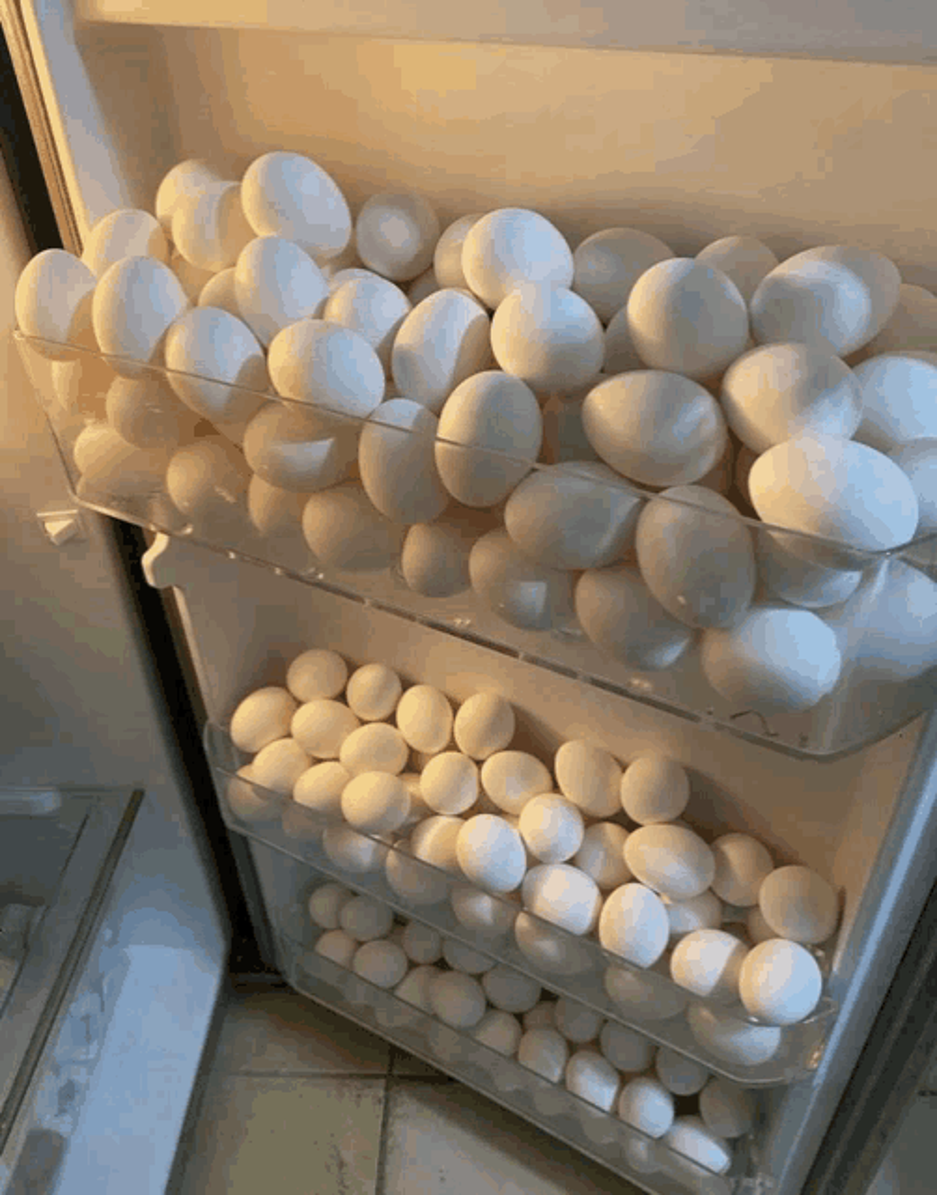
Q1. In this image, is the egg shell at [697, 557] narrower than 10 cm?
A1. Yes

Q2. What's the distance to the egg shell at [697, 557] from the camera position?
A2. That's 59.2 cm.

